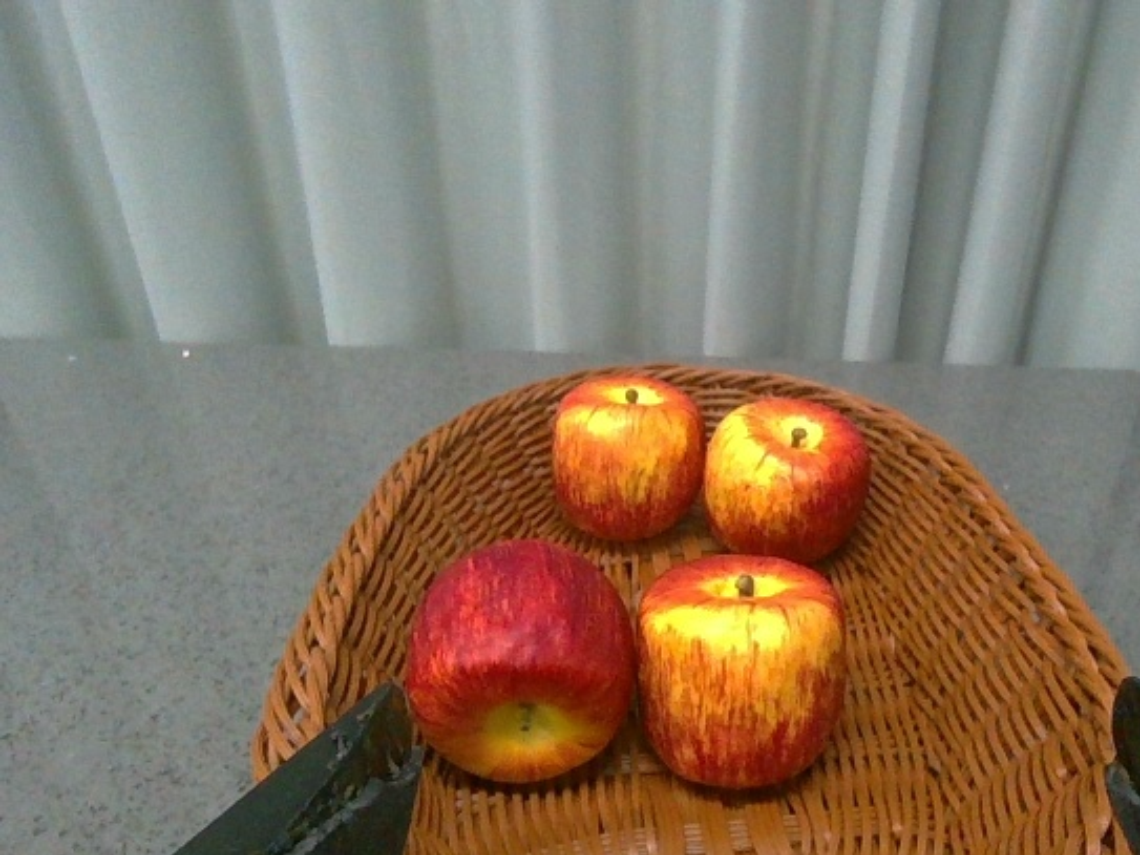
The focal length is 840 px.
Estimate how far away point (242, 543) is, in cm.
41.5
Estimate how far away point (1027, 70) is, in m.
0.556
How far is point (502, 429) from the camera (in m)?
0.397
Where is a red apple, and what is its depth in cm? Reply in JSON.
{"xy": [626, 450], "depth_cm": 35.6}
